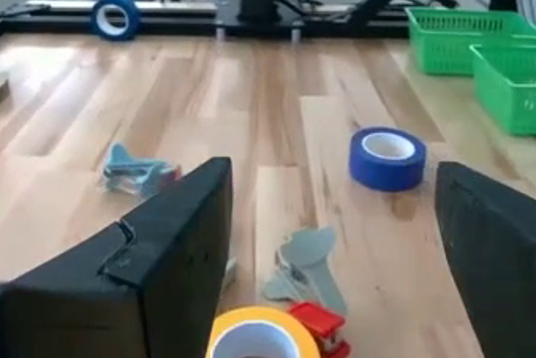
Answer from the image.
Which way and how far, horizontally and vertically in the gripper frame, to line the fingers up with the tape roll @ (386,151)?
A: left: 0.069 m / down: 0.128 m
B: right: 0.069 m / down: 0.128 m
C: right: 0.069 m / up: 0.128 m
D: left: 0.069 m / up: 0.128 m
B
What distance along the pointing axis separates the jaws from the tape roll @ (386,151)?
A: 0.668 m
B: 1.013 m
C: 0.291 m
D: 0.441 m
C
